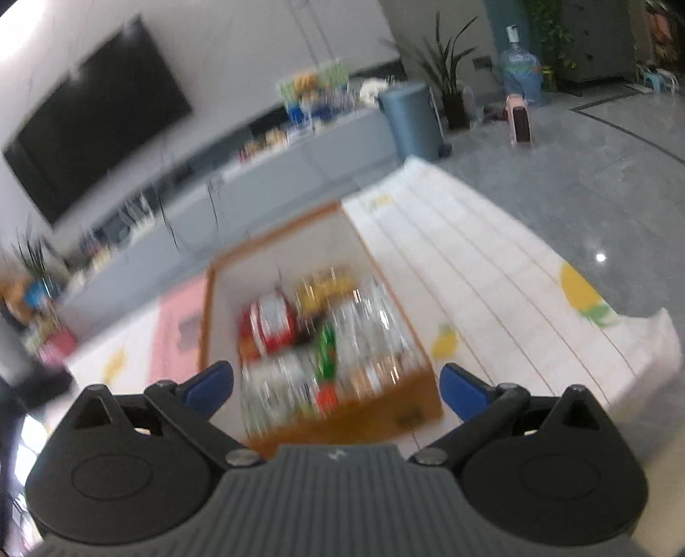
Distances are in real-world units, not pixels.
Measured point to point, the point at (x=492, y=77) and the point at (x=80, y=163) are 2.73m apart.
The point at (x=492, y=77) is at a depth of 1.71m.
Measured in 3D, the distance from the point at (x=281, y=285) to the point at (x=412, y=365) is 0.26m.
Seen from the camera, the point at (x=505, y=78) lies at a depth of 1.60m.
